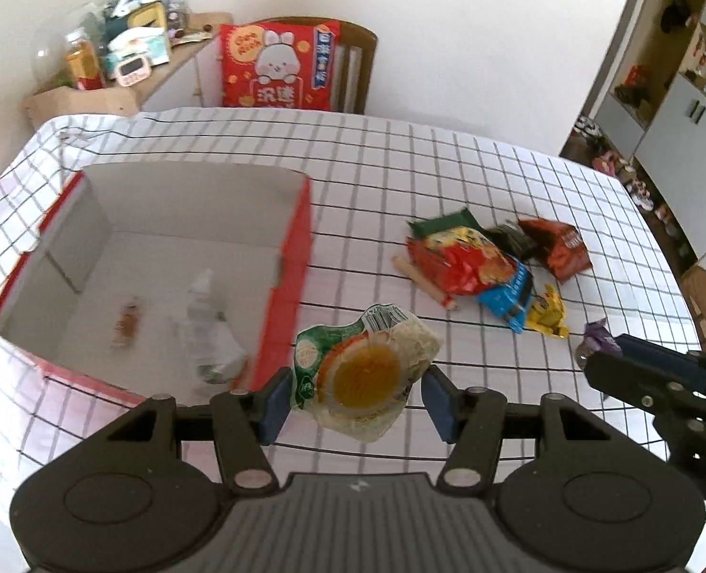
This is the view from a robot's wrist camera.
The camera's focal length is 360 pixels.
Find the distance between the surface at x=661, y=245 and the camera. 1.613 m
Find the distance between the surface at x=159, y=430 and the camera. 0.073 m
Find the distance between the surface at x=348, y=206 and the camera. 0.432 m
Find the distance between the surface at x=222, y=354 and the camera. 0.297 m
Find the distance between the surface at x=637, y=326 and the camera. 0.367 m
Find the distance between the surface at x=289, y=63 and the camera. 0.866 m
